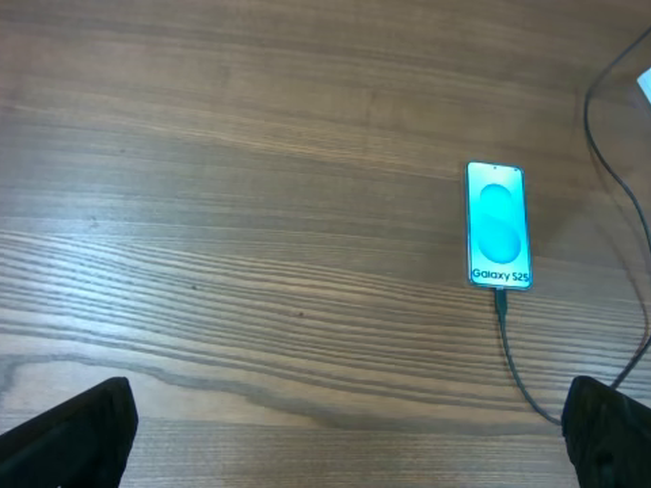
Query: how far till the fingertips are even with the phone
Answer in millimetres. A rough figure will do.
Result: 352 millimeters
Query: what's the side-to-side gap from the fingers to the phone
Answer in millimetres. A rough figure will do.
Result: right by 161 millimeters
